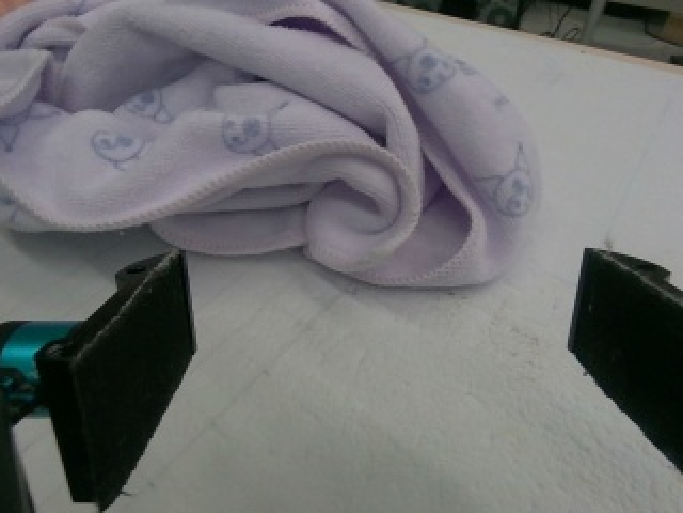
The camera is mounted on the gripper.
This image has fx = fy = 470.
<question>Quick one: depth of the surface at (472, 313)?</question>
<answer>around 7.1 in</answer>
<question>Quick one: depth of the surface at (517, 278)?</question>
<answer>around 7.6 in</answer>
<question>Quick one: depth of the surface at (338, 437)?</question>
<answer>around 5.7 in</answer>
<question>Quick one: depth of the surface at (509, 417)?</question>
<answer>around 5.9 in</answer>
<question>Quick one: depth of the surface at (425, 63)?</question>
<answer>around 6.3 in</answer>
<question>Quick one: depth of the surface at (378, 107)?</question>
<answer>around 6.2 in</answer>
